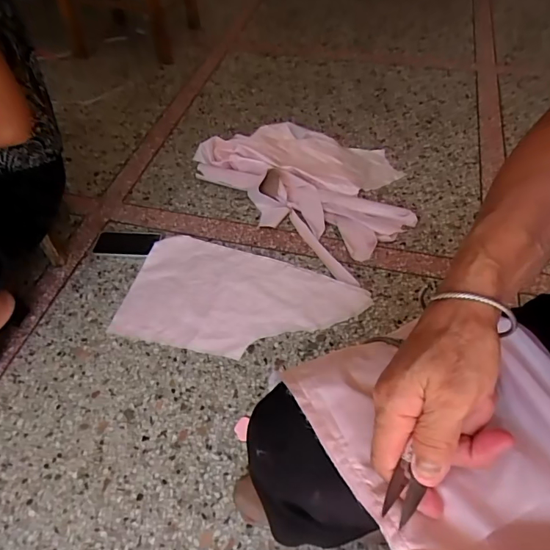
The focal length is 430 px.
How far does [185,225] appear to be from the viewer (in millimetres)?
1101

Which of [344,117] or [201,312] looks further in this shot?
[344,117]

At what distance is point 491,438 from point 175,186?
1065 millimetres

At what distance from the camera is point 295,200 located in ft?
3.644

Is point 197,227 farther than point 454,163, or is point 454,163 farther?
point 454,163

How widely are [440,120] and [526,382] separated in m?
1.239

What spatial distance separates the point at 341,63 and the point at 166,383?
1346 millimetres

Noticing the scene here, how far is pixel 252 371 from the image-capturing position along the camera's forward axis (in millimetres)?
852

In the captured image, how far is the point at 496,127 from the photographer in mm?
1319

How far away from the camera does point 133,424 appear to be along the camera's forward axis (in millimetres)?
786

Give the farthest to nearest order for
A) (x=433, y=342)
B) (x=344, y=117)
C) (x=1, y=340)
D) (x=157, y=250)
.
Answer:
(x=344, y=117) > (x=157, y=250) > (x=1, y=340) > (x=433, y=342)

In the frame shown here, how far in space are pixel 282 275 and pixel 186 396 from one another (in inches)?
13.49

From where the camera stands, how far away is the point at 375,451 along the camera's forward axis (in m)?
0.276

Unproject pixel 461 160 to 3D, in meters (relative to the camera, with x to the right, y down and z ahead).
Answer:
(0.524, -0.322, 1.232)

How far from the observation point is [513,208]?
303mm

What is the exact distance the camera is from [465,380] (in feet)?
0.815

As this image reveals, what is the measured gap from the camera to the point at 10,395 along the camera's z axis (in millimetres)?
820

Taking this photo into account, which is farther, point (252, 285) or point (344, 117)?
point (344, 117)

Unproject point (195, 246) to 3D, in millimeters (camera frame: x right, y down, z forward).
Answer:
(-192, -69, 1043)

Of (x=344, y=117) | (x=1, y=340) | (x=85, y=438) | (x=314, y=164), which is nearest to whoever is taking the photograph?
(x=85, y=438)

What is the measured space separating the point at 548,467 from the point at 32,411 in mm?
826

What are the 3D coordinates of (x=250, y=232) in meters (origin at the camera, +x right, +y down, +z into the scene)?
(-0.061, -0.106, 1.079)

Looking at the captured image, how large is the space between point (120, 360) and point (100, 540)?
31.4 cm
